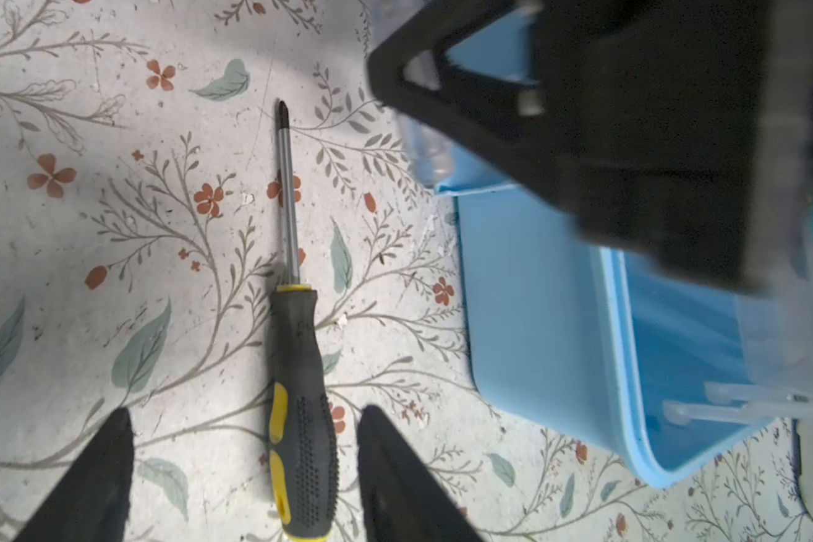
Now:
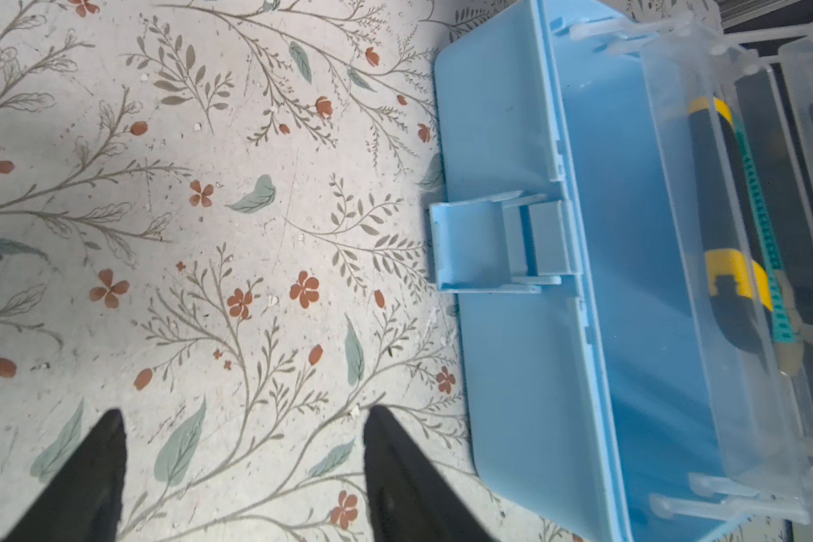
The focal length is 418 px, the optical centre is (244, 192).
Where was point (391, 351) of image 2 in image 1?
[382, 258]
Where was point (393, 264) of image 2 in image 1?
[385, 166]
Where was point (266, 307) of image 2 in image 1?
[240, 205]
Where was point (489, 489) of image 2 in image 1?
[489, 403]
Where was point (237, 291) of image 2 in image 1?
[205, 186]
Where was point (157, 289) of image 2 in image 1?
[110, 179]
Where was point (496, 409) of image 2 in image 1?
[498, 318]
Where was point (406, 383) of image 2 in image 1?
[399, 293]
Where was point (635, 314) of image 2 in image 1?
hidden
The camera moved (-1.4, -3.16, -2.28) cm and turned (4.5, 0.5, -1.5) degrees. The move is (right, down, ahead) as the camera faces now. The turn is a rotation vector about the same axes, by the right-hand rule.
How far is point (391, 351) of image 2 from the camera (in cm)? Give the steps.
Same point in image 1: (382, 258)
Lens distortion: small, but non-square pixels can throw off triangulation
Depth ≈ 22.3 cm
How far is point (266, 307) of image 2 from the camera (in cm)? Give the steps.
Same point in image 1: (240, 205)
Lens distortion: small, but non-square pixels can throw off triangulation
Depth ≈ 19.5 cm
